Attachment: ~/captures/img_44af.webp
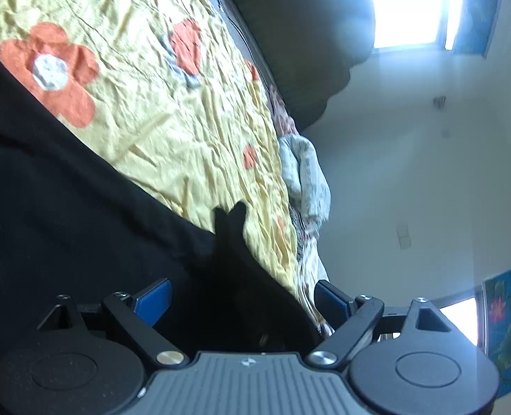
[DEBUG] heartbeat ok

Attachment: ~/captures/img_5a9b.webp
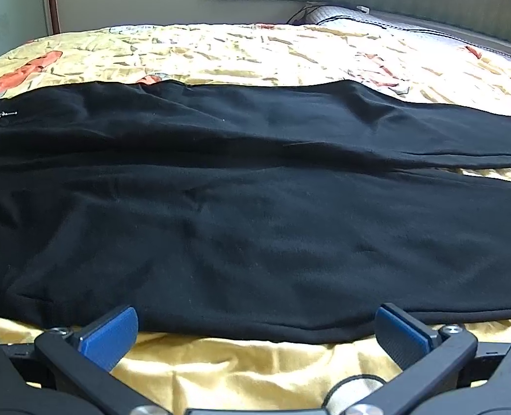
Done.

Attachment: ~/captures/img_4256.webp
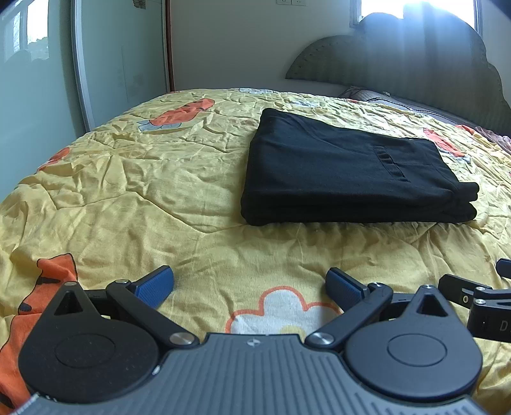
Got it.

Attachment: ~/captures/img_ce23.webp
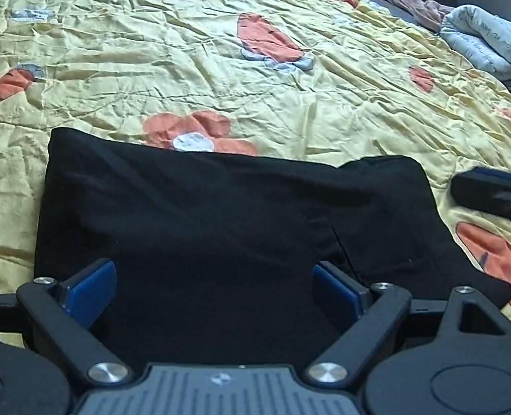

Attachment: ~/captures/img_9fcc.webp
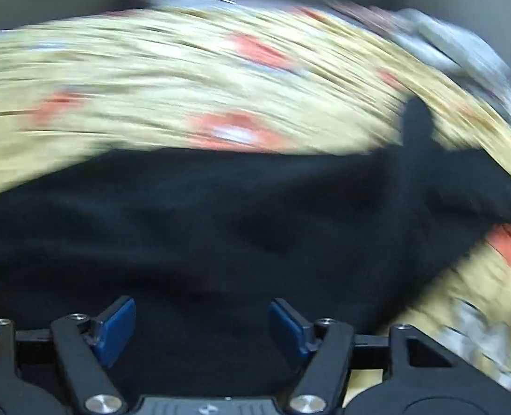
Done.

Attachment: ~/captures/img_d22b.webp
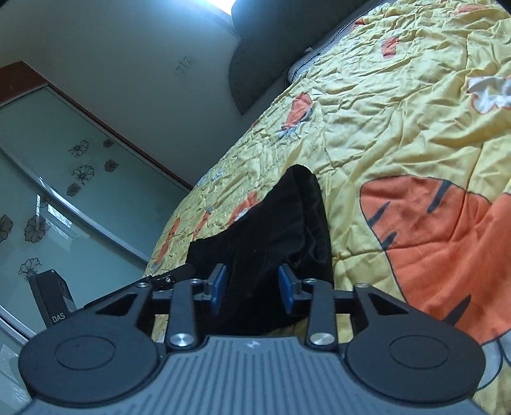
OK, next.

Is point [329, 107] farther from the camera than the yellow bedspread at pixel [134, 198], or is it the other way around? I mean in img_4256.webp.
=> Point [329, 107] is the more distant one.
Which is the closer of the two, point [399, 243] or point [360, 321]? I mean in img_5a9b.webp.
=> The nearer one is point [360, 321].
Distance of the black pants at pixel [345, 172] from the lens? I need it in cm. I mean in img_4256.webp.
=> Depth: 20.5 centimeters.
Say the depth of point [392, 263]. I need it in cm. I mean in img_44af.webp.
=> It's roughly 176.9 centimeters from the lens.
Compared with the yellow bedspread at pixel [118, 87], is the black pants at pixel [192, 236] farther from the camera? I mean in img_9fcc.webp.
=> Nope
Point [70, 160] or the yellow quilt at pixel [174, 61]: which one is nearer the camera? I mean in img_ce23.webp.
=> The closer one is point [70, 160].
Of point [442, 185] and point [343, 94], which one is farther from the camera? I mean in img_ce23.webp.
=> That would be point [343, 94].
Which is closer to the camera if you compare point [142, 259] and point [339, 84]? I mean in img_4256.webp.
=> Point [142, 259] is closer to the camera.
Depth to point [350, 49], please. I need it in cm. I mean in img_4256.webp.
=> 105.9 centimeters.
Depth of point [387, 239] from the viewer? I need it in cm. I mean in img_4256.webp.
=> 17.5 centimeters, roughly.
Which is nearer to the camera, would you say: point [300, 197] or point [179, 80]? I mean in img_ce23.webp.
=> Point [300, 197], it seems.
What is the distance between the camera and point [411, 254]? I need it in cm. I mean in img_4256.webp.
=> About 16.1 centimeters from the camera.
